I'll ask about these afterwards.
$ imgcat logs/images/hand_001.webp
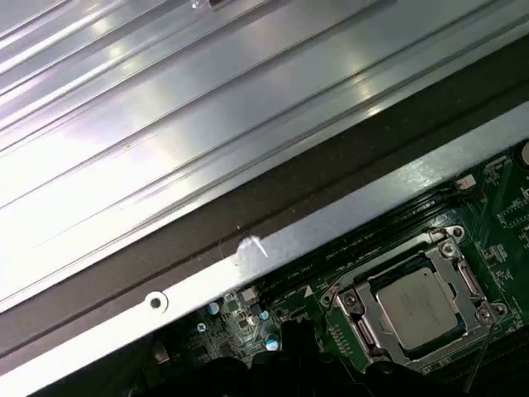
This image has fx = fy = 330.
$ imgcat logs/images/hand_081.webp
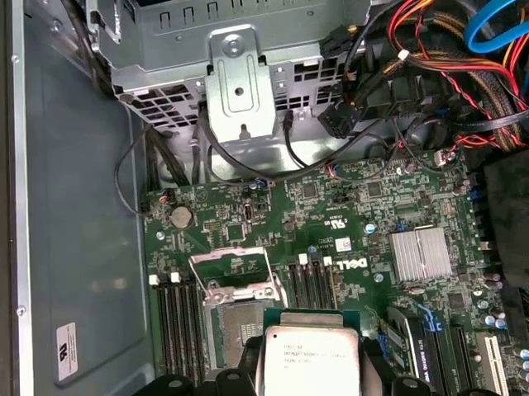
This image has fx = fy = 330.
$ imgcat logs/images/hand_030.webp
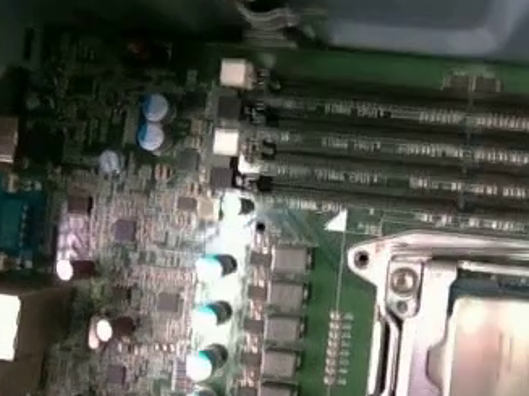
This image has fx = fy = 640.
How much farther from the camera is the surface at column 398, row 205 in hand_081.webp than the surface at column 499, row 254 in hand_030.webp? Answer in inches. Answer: 4.5
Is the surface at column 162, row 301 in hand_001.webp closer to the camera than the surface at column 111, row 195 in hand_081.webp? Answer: yes
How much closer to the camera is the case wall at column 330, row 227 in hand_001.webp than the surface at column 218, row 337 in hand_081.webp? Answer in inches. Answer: 9.0
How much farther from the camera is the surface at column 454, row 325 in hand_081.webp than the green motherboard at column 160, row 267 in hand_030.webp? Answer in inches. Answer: 2.7
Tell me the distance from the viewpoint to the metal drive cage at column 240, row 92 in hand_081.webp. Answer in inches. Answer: 9.4
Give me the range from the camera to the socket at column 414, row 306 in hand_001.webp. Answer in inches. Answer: 8.0
